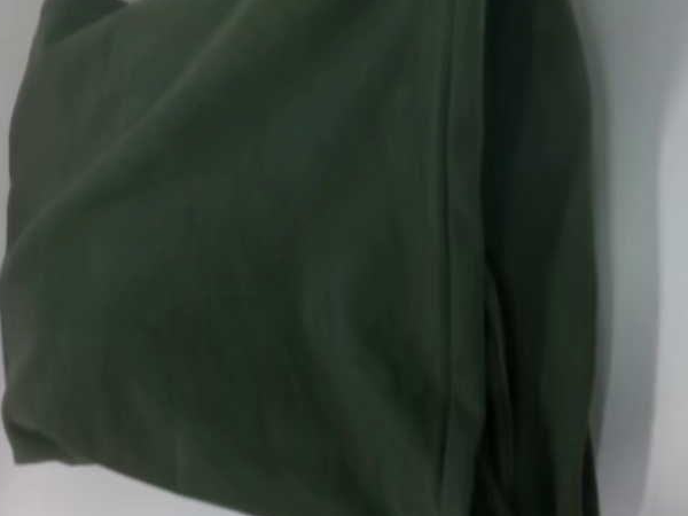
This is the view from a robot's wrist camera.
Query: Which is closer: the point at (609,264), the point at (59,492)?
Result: the point at (609,264)
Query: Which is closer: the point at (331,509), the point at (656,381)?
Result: the point at (656,381)
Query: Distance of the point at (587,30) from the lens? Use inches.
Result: ~9.4 inches
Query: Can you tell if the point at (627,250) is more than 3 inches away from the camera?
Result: yep
